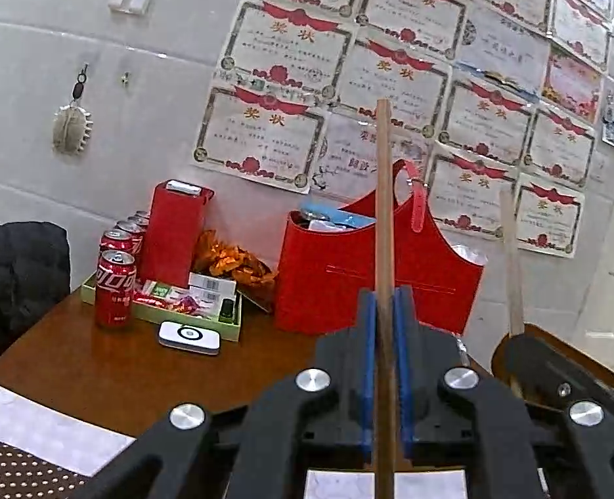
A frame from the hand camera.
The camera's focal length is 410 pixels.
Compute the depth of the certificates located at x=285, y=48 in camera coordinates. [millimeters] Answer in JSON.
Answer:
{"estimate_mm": 825}
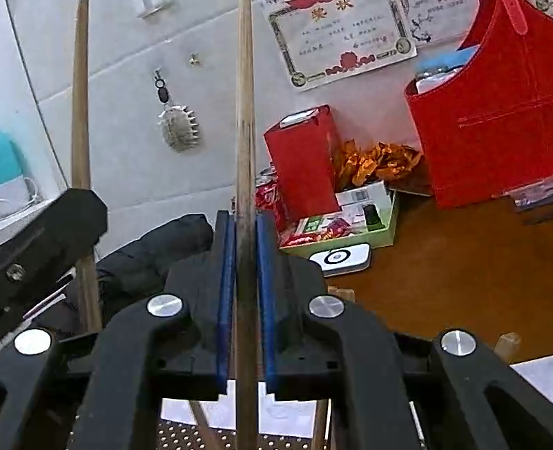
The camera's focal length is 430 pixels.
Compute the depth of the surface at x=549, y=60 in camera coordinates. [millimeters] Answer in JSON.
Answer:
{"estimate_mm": 513}
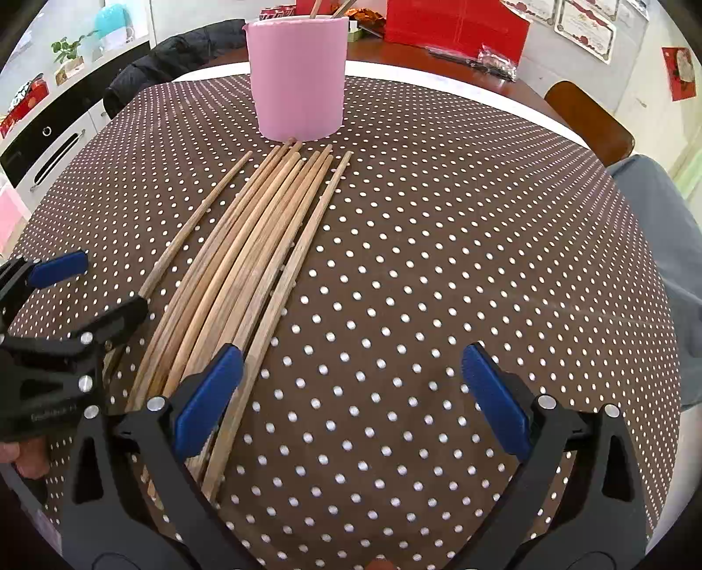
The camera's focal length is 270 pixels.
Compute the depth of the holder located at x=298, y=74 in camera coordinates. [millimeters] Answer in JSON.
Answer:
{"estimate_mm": 160}
